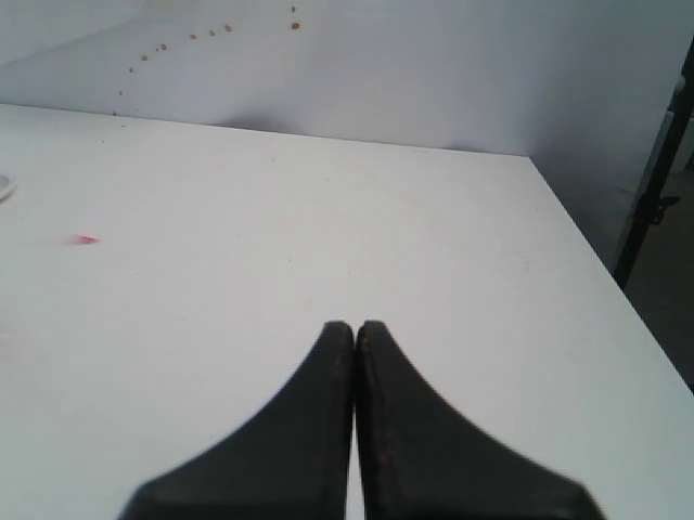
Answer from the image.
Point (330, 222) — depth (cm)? 52.9
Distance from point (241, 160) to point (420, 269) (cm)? 27.2
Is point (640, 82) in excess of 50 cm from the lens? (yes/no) yes
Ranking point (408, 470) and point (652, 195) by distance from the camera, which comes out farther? point (652, 195)
